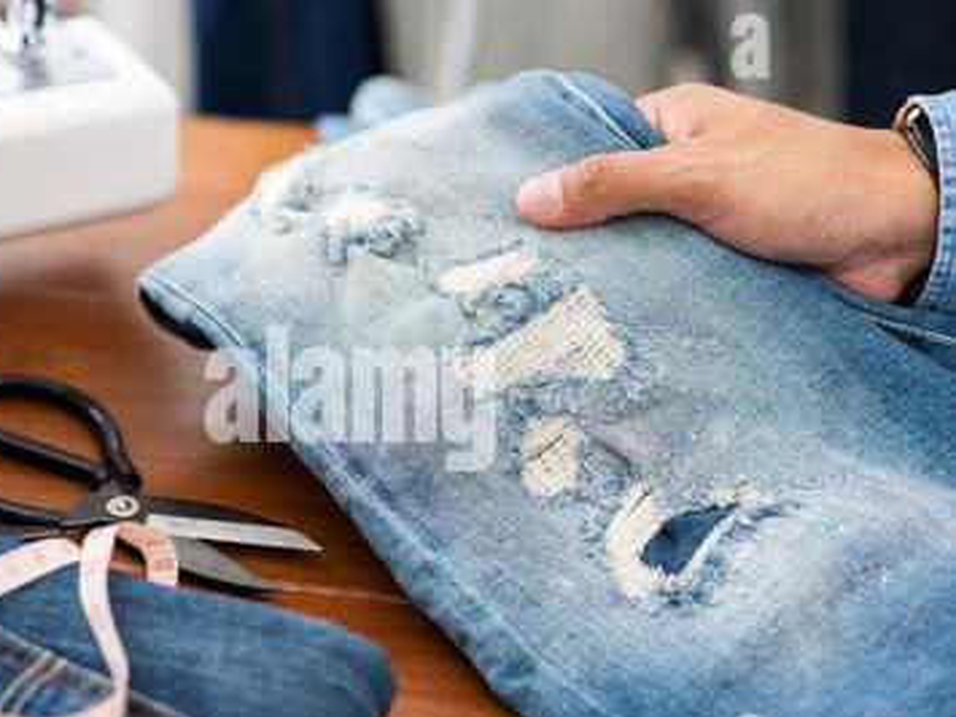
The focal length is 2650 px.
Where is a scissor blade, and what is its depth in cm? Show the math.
Pixel: (224, 526)
Edges: (152, 513), (319, 545)
Span in pixels = √((319 − 152)² + (545 − 513)²) = 170 px
True span ≈ 6.2 cm
Depth = focal length × true span / span in pixels = 2650 × 6.2 / 170 = 96.6 cm
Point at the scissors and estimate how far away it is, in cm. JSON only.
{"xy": [90, 473], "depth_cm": 99.4}
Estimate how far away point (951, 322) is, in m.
0.998
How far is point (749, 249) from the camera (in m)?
0.981
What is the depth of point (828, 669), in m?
0.875
